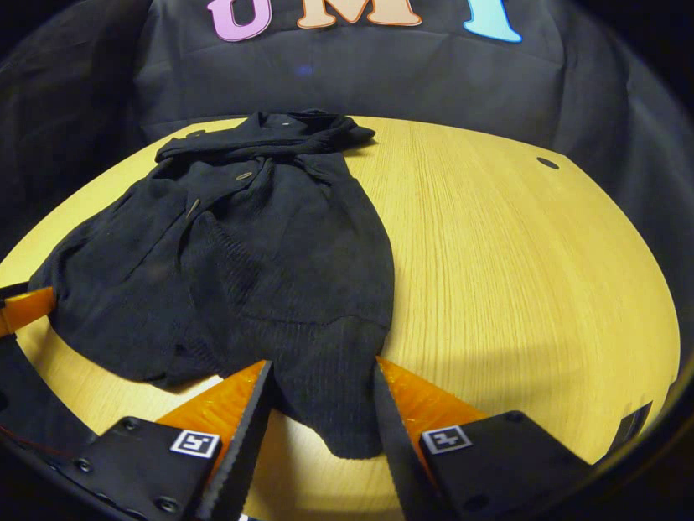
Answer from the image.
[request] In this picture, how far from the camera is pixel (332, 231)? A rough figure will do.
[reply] 9 inches
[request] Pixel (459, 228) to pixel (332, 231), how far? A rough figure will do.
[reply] 5 inches
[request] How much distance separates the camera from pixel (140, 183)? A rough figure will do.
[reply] 12 inches
